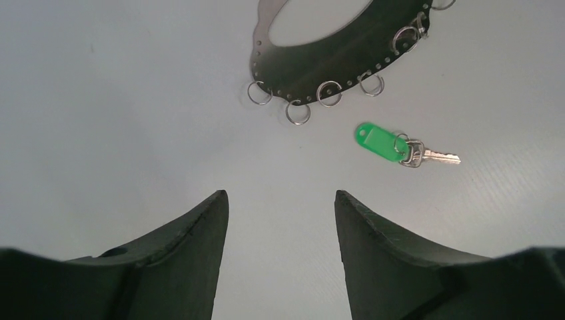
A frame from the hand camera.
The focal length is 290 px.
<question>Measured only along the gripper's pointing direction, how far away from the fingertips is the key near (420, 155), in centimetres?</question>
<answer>8.6 cm</answer>
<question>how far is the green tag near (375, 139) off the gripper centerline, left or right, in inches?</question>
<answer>3.3 in right</answer>
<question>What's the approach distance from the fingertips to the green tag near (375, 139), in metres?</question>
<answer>0.097 m</answer>
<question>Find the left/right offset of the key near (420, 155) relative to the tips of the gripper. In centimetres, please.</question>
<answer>12.5 cm right</answer>
